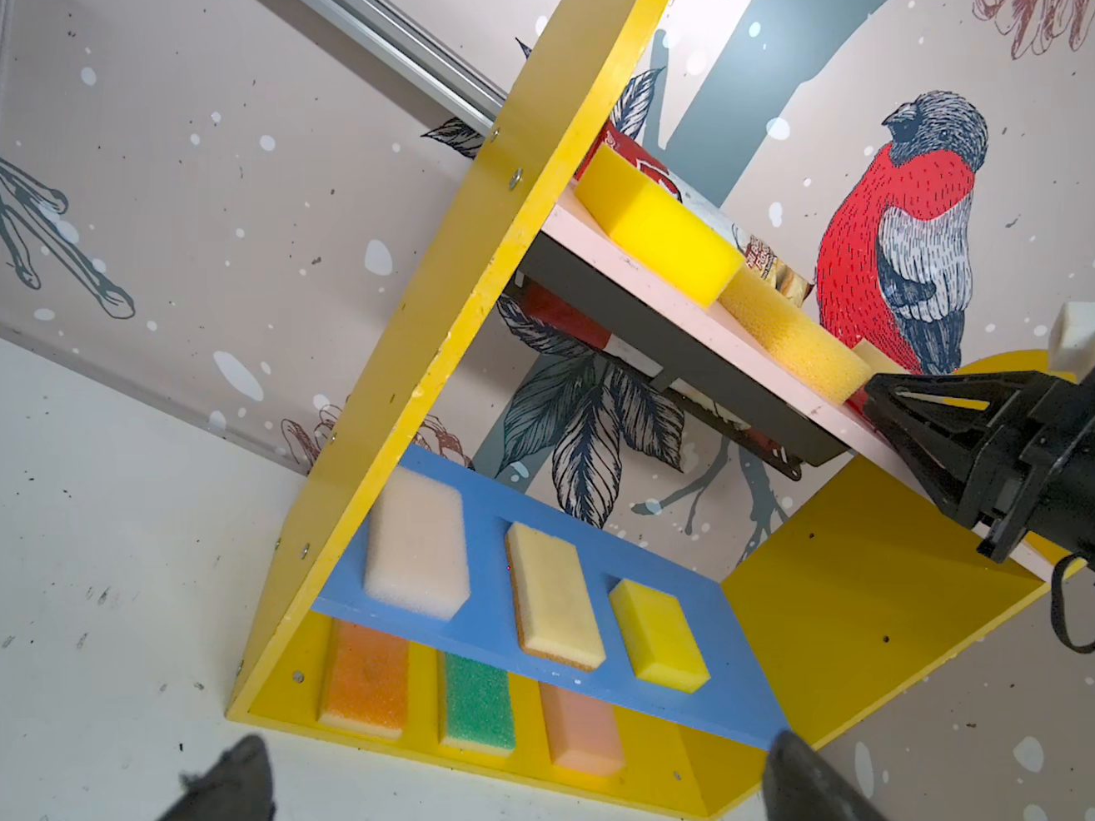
Prompt: What's the camera's distance to the blue board? (in inches)
Response: 20.9

Prompt: Tell me how long the pale yellow sponge at pixel (x=559, y=633) is, end to end. (in inches)
Response: 4.4

